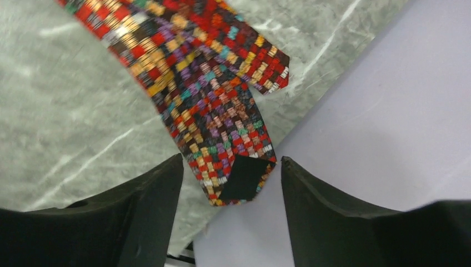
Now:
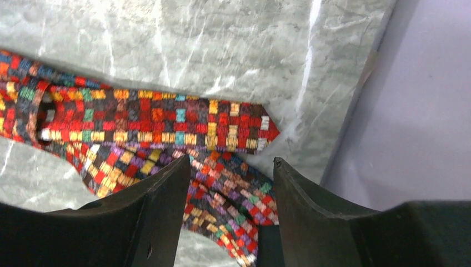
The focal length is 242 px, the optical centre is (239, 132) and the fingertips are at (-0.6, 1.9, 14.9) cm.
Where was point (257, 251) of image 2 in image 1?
[229, 175]
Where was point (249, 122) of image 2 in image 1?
[276, 66]
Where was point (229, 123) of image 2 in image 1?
[263, 60]
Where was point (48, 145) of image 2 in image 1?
out of view
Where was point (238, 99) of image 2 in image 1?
[273, 45]
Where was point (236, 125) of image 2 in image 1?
[267, 64]
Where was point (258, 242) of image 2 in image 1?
[231, 168]
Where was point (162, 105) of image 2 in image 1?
[223, 15]
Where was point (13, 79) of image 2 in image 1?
out of view
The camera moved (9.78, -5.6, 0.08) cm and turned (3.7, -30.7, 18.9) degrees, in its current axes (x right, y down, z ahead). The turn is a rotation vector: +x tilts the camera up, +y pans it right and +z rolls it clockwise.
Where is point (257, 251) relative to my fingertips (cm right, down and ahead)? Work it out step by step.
Same point in image 1: (229, 175)
Lens distortion: small
Without the rotation = (229, 175) rotated by (-3.7, 30.7, -18.9) degrees = (389, 176)
Shift in x = 389 − 257 = 132 px
Pixels from centre = 389 − 239 = 150 px
Depth = (focal length × move right − pixels from centre × move ahead) ÷ shift = (242 × 9.78 − 150 × 0.08) ÷ 132 = (2366.76 − 12) ÷ 132 = 2354.76 ÷ 132 = 17.8 cm
Right of the camera = (x − centre x) × depth ÷ focal length = (257 − 239) × 17.8 ÷ 242 = 1.3 cm
Down from the camera = (y − centre y) × depth ÷ focal length = (251 − 132) × 17.8 ÷ 242 = 8.8 cm
Offset = (right, down, depth) − fingertips = (1.3, 8.8, 17.8) − (-0.6, 1.9, 14.9) = (1.9, 6.9, 2.9) cm
Between the fingers? no
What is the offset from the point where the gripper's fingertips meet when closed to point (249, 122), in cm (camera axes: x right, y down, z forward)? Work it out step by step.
Same point in image 1: (276, 66)
Lens distortion: small
Without the rotation = (276, 66) rotated by (-3.7, 30.7, -18.9) degrees = (402, 34)
Shift in x = 402 − 249 = 153 px
Pixels from centre = 402 − 239 = 163 px
Depth = (focal length × move right − pixels from centre × move ahead) ÷ shift = (242 × 9.78 − 163 × 0.08) ÷ 153 = (2366.76 − 13.04) ÷ 153 = 2353.72 ÷ 153 = 15.4 cm
Right of the camera = (x − centre x) × depth ÷ focal length = (249 − 239) × 15.4 ÷ 242 = 0.6 cm
Down from the camera = (y − centre y) × depth ÷ focal length = (122 − 132) × 15.4 ÷ 242 = -0.6 cm
Offset = (right, down, depth) − fingertips = (0.6, -0.6, 15.4) − (-0.6, 1.9, 14.9) = (1.2, -2.5, 0.5) cm
Between the fingers? no
